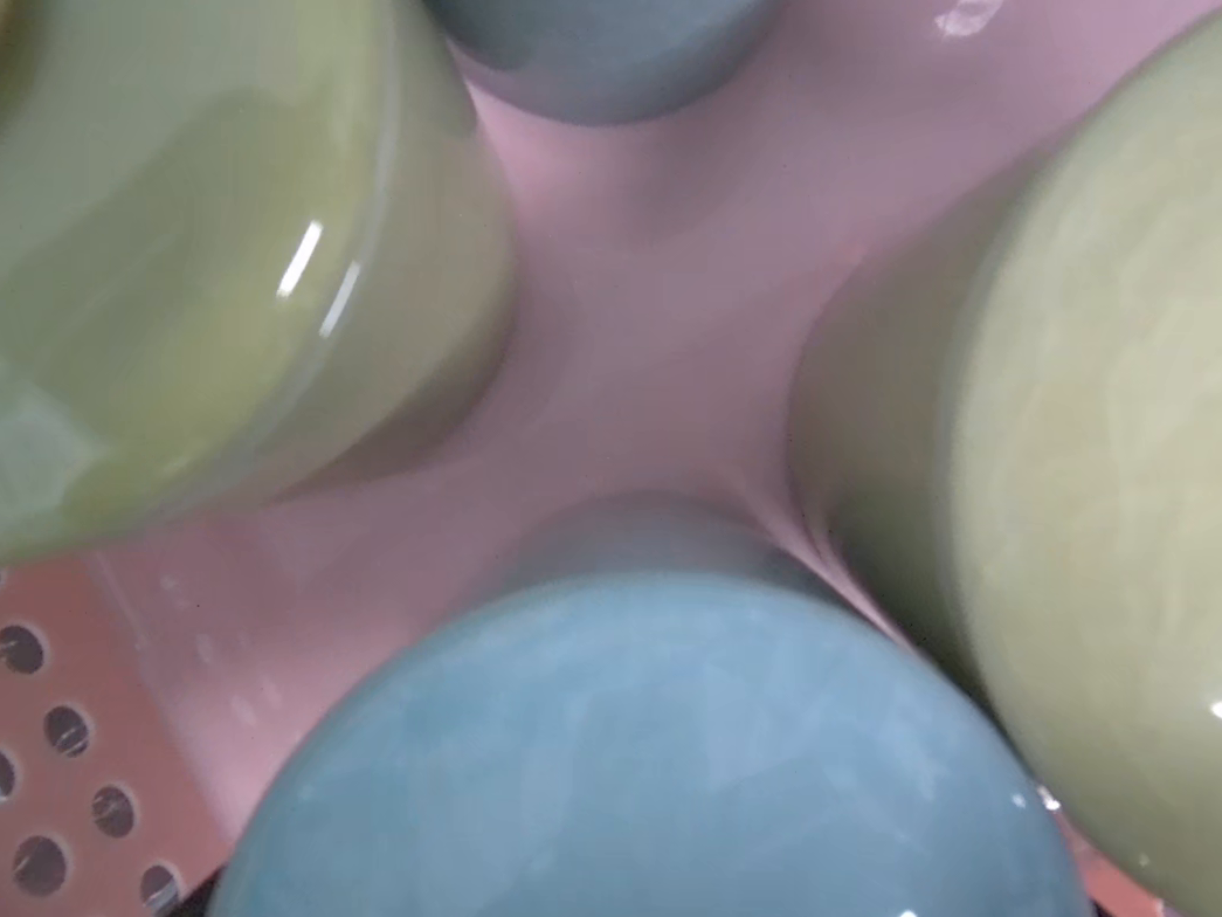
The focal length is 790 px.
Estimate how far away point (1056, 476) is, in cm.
6.2
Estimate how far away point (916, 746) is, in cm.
6.3
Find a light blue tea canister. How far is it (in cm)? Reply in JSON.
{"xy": [651, 880], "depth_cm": 6.0}
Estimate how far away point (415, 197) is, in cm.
7.6
